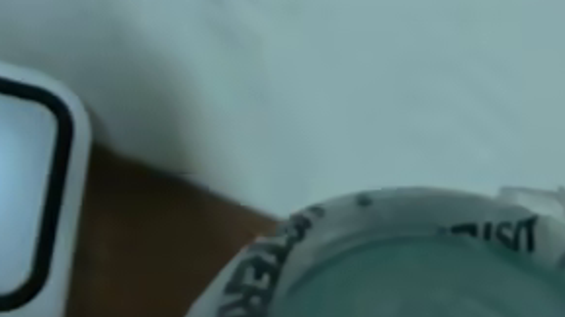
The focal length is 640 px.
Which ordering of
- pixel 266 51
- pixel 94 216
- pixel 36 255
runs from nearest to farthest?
pixel 36 255 → pixel 266 51 → pixel 94 216

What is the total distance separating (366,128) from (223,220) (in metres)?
0.125

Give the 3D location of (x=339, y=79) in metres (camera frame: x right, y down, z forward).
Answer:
(0.026, -0.035, 0.278)

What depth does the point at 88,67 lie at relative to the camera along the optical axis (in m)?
0.292

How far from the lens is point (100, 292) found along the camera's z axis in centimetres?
33.1

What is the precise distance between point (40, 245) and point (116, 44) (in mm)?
88

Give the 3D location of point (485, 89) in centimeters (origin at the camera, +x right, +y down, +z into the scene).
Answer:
(9.0, -3.1, 27.2)

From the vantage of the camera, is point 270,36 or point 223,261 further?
point 223,261

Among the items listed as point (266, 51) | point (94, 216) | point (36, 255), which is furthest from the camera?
point (94, 216)

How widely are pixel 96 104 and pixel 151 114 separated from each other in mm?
24

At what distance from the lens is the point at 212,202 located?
0.389 metres

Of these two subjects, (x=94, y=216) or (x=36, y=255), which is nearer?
(x=36, y=255)

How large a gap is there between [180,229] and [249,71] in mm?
125

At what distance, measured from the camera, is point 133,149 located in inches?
13.00

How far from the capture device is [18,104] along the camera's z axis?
0.259 m

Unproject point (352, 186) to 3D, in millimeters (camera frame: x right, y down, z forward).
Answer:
(38, 15, 337)

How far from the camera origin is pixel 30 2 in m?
0.268

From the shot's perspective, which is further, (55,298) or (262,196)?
(262,196)

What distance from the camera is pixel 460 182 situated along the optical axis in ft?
1.052

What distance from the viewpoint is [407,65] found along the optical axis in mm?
267

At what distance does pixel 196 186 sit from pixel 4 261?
156mm

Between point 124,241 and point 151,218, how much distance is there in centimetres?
2.2

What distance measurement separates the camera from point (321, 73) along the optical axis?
0.910 feet
